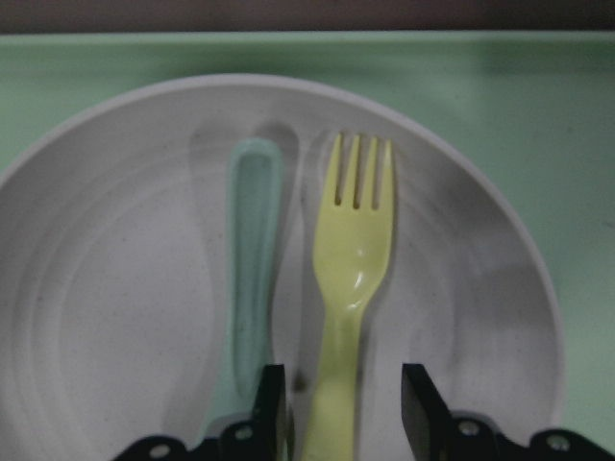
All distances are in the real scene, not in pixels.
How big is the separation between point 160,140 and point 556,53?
0.131 meters

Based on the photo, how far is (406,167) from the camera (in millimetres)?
141

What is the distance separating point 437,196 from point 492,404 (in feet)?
0.266

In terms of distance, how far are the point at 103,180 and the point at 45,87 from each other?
1.43 inches

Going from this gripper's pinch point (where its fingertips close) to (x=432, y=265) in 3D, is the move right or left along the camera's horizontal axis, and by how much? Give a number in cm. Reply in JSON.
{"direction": "right", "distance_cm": 3.2}

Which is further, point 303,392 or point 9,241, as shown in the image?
point 303,392

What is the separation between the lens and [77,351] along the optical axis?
16.2 centimetres

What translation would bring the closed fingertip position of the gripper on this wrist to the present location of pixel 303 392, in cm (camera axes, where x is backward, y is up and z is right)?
(-0.6, -0.3, -1.4)

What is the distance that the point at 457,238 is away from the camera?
0.151 m

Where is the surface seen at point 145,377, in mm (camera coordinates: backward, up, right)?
(-165, -55, -61)

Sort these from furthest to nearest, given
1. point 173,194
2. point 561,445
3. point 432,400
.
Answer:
1. point 173,194
2. point 432,400
3. point 561,445

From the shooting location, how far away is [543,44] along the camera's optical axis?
0.145m

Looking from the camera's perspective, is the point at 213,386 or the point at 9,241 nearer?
the point at 9,241

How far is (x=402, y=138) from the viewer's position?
0.132m

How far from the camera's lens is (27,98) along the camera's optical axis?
146 mm

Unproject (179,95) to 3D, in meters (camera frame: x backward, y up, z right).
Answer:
(-0.126, 0.038, -0.037)

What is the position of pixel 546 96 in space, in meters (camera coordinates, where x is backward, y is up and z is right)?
(-0.149, 0.045, 0.079)

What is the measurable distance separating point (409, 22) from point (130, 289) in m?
0.131

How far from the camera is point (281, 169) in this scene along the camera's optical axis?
5.76 inches

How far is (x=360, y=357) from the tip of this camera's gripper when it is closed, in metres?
0.014

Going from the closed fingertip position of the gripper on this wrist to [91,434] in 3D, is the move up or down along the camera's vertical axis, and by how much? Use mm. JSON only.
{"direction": "down", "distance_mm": 20}

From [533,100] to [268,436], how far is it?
13.4cm

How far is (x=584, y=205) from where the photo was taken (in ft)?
0.518

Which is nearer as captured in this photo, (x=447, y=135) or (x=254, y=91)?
(x=254, y=91)

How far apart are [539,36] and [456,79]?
29mm

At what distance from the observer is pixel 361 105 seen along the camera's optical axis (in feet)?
0.411

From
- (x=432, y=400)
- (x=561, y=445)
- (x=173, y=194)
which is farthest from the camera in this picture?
(x=173, y=194)
